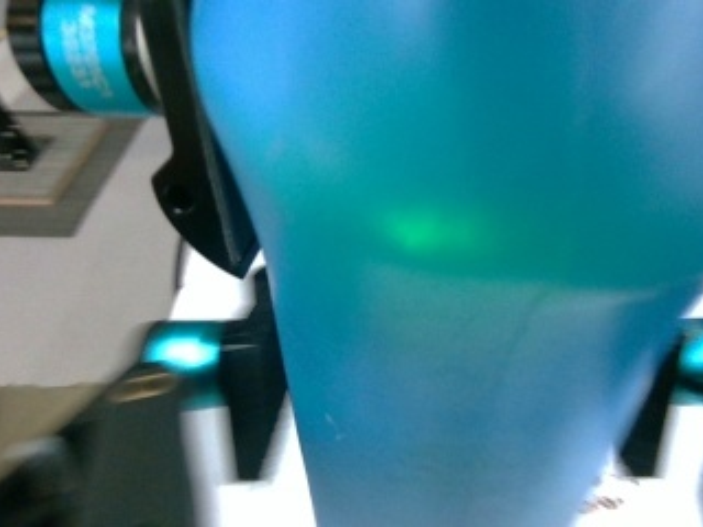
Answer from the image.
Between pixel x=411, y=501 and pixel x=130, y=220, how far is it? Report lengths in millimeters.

1651

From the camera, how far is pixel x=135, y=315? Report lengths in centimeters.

128.1

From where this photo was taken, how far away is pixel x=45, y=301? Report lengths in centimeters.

133.8

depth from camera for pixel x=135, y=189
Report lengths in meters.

1.661

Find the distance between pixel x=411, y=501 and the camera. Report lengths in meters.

0.072

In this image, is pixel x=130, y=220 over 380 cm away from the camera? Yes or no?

No

